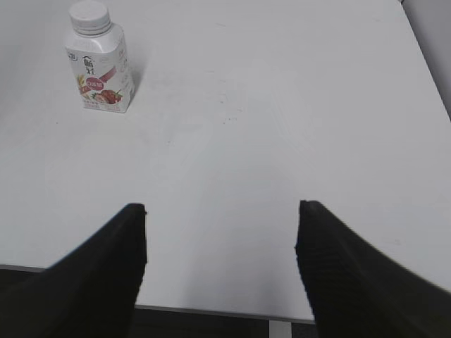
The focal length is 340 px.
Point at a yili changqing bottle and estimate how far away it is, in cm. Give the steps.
Position in the image: (101, 67)
Opposite edges: (69, 63), (126, 52)
Apparent span = √((126 − 69)² + (63 − 52)²) = 58 px
Real span ≈ 6.3 cm
Depth = focal length × real span / apparent span = 340 × 6.3 / 58 = 36.9 cm
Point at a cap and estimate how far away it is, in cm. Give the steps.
Position in the image: (89, 15)
Opposite edges: (71, 22), (108, 12)
Apparent span = √((108 − 71)² + (22 − 12)²) = 38 px
Real span ≈ 4.0 cm
Depth = focal length × real span / apparent span = 340 × 4.0 / 38 = 35.8 cm
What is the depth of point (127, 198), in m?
0.386
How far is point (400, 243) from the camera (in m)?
0.379
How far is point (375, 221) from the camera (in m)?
0.392
